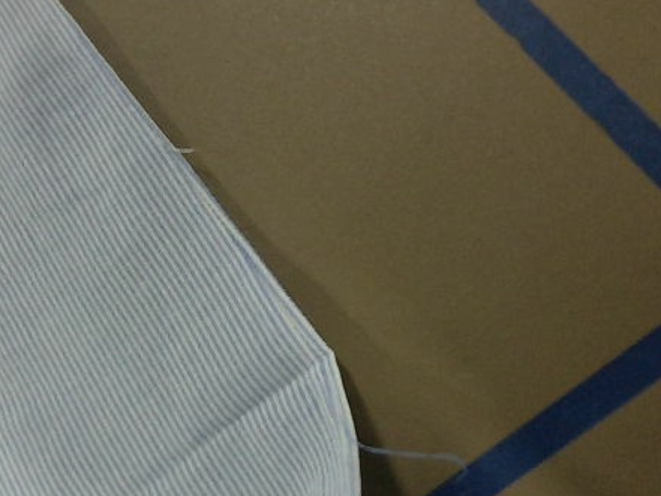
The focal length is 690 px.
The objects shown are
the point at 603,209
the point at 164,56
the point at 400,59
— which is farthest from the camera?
the point at 164,56

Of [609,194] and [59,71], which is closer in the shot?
[609,194]

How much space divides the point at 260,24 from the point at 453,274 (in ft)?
0.321

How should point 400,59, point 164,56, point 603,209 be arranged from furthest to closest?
point 164,56 → point 400,59 → point 603,209

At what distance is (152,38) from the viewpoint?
0.228 meters

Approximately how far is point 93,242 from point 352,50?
102 millimetres

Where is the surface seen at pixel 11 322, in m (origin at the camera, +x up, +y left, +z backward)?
(-0.025, 0.109, -0.229)

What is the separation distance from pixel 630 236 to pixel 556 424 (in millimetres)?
51

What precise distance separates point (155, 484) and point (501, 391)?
4.19 inches

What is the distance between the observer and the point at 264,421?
0.198 meters

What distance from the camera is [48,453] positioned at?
0.709 feet

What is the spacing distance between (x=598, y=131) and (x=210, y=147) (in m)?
0.111

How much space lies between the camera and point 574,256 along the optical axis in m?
0.182

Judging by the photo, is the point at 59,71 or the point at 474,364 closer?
the point at 474,364

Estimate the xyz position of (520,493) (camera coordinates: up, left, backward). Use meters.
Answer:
(-0.063, -0.048, -0.177)

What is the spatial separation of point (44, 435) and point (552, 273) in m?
0.164

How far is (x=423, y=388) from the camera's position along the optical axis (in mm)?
188

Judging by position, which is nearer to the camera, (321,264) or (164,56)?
(321,264)

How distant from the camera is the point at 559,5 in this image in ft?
0.628

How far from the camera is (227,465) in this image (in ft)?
0.651

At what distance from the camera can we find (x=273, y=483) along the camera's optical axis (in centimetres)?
19.4

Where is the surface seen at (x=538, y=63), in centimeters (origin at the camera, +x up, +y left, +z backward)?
(4.9, -5.5, -19.1)

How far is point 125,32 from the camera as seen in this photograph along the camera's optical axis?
0.231 m
